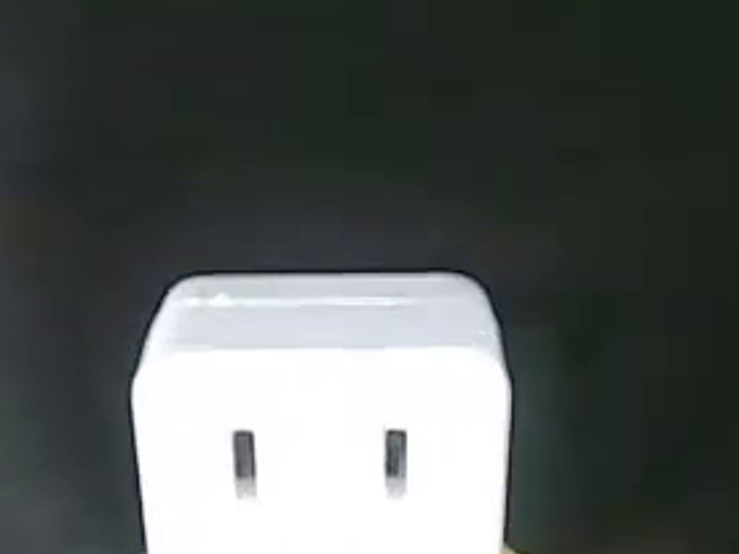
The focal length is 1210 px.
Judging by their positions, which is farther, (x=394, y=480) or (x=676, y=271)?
(x=676, y=271)

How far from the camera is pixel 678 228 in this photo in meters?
0.138

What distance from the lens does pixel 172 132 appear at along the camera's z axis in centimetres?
13.3

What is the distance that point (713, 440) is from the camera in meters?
0.146

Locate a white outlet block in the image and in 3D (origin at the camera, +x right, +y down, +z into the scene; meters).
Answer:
(319,504), at (-0.005, 0.021, 0.111)

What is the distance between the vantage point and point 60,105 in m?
0.132

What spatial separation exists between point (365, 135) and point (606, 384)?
0.133ft

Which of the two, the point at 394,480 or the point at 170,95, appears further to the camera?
the point at 170,95

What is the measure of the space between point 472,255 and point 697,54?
0.031 meters

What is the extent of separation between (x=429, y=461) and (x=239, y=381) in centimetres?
1.9

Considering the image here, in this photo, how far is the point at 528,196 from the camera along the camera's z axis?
0.136 meters

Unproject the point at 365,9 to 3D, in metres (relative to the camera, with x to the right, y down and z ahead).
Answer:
(-0.001, -0.027, 0.129)

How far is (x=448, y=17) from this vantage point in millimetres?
130

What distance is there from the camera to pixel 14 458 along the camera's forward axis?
0.479 feet

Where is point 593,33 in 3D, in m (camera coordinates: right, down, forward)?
(0.023, -0.025, 0.131)

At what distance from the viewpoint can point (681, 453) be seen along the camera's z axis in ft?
0.482
